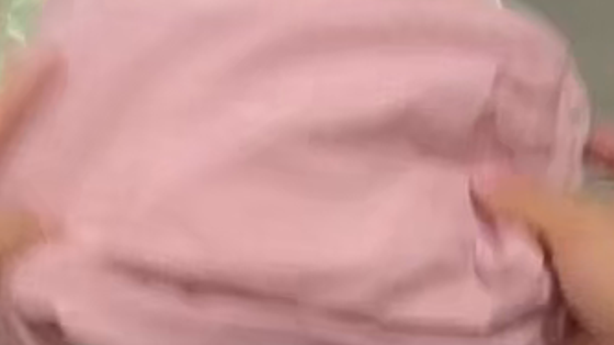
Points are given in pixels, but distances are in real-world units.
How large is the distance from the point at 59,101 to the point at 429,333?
0.551ft

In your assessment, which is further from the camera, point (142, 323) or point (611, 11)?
point (611, 11)

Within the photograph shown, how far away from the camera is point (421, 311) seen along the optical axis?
0.430 meters

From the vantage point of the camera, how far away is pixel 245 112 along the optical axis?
0.448m

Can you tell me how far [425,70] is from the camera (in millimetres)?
444

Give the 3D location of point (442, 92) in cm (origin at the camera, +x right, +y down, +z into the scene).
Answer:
(4.8, -2.8, 44.3)

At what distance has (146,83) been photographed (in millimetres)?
454

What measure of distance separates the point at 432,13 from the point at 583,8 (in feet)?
4.210

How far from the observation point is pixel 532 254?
42.6 centimetres

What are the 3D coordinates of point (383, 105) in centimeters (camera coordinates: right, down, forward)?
(2.7, -2.4, 44.5)

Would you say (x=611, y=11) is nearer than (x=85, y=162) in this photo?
No

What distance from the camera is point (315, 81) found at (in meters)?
0.447

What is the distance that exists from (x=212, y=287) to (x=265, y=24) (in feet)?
0.324

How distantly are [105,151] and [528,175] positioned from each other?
0.157 meters

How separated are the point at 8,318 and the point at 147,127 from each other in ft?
0.293

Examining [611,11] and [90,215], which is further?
[611,11]

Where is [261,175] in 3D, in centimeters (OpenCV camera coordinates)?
(-1.7, 0.1, 44.7)

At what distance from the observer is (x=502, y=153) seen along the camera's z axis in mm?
451

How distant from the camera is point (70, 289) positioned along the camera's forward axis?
16.40 inches

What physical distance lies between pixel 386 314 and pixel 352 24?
4.19 inches

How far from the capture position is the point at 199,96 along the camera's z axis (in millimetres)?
449
